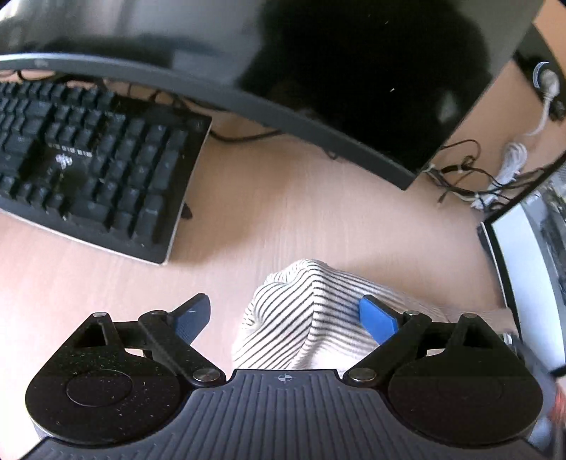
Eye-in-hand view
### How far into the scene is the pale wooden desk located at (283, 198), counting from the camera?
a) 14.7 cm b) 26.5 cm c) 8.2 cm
b) 26.5 cm

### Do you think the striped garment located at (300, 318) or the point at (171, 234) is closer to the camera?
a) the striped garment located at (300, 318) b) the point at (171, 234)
a) the striped garment located at (300, 318)

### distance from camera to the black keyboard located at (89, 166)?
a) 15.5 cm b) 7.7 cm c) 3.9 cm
a) 15.5 cm

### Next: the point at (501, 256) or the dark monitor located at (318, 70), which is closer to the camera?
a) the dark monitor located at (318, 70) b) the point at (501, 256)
a) the dark monitor located at (318, 70)

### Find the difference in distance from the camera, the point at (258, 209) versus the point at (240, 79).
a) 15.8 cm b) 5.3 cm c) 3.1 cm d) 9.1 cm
d) 9.1 cm

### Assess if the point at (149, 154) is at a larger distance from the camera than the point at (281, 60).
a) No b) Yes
b) Yes

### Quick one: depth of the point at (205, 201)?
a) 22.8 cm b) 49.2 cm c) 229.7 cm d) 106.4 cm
a) 22.8 cm

